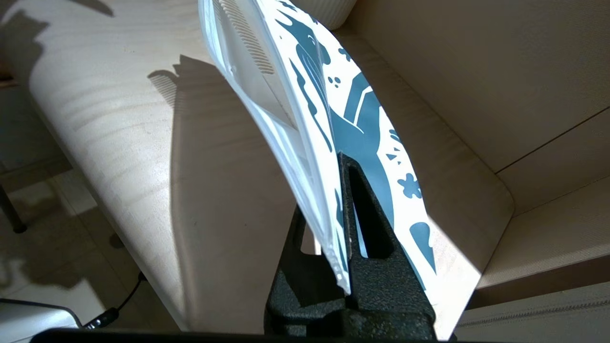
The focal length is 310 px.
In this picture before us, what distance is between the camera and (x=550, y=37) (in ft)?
0.97

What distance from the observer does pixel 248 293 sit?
19.4cm

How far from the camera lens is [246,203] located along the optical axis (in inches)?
8.87

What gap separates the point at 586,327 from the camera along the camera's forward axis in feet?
0.68

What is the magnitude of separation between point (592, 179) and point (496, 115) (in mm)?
114

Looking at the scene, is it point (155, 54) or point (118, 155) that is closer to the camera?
point (118, 155)

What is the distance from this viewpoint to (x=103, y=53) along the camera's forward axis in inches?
9.68

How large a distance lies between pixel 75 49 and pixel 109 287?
818mm

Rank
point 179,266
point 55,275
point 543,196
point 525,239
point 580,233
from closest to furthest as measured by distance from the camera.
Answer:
point 179,266, point 580,233, point 525,239, point 543,196, point 55,275

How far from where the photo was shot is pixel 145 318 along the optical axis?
0.84m

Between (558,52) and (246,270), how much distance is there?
0.35 metres

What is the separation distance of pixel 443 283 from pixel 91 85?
321 mm

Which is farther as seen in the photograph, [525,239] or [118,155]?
[525,239]

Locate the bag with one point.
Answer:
(305, 109)

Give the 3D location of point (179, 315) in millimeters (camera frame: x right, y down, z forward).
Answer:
(-81, 93, 193)

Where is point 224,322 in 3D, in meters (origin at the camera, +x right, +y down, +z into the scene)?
(-0.050, 0.093, 0.186)

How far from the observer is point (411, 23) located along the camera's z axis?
373mm

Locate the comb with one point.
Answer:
(245, 40)

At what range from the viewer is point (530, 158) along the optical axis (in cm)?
35.2
